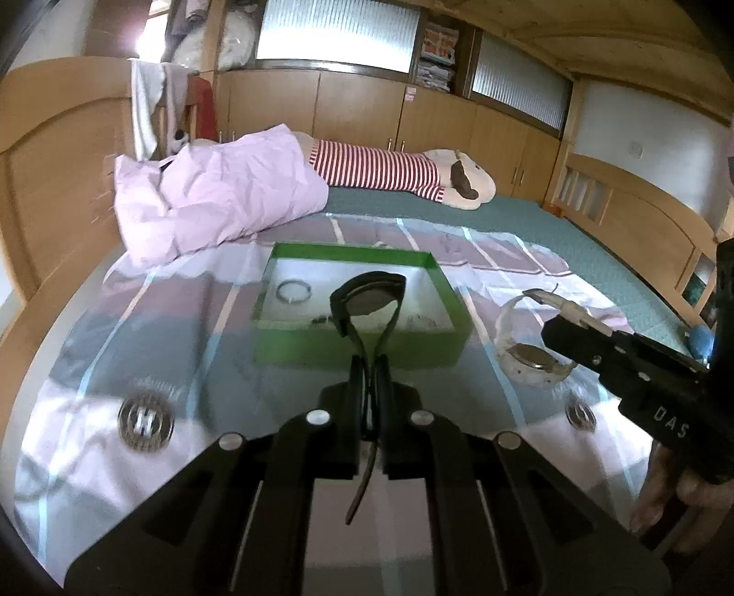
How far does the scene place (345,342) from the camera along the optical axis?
319mm

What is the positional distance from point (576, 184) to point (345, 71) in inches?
55.44

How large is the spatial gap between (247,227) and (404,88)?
98.4 cm

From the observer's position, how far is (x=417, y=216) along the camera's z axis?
85.5 centimetres

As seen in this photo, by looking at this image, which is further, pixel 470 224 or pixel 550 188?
pixel 550 188

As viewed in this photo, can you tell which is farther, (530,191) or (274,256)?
(530,191)

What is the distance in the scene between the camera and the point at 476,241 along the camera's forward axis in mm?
756

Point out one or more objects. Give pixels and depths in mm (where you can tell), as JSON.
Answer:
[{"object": "watch", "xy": [527, 358]}, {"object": "pink quilt", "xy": [215, 196], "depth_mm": 519}, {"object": "green box", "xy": [294, 347], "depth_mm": 317}, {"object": "long striped plush toy", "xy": [404, 172], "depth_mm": 1015}, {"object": "striped sheet", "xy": [137, 358], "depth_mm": 284}, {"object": "ring-shaped bangle", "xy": [293, 292]}]

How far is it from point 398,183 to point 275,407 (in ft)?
3.101

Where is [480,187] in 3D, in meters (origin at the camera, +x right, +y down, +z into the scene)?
(0.468, -0.425, 1.039)

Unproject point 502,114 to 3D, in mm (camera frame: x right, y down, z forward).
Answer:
(706, -921, 1134)

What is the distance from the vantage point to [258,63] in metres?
0.871

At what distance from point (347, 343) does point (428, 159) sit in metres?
0.994

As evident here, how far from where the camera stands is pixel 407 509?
0.698 feet

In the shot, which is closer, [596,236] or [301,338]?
[301,338]

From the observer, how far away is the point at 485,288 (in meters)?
0.550

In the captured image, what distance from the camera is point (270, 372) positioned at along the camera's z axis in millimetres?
324

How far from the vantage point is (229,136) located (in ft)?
3.242
